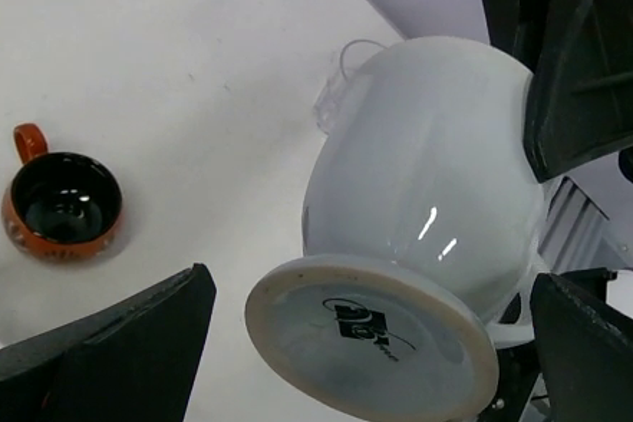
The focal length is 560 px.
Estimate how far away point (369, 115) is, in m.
0.16
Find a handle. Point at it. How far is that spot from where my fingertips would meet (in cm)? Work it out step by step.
Where the fingertips would meet: at (370, 283), depth ≈ 14.9 cm
Handle: at (29, 139), depth ≈ 40.9 cm
Forward = object depth - fingertip depth = 40.9 - 14.9 = 26.0 cm
Right of the fingertips ≈ -26.1 cm
Down from the fingertips ≈ -7.4 cm
Straight-line distance = sqrt(forward^2 + right^2 + down^2) = sqrt(26.0^2 + (-26.1)^2 + (-7.4)^2) = 37.6 cm
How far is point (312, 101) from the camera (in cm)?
63.3
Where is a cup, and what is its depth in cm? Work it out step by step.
Position in the image: (65, 201)
Edges: (54, 262), (70, 154)
Span in the image = sqrt((70 - 54)^2 + (262 - 154)^2) = 109 px
Physical span ≈ 8.2 cm
Distance = focal length * physical span / span in the image = 560 * 8.2 / 109 = 42.1 cm
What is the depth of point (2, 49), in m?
0.48
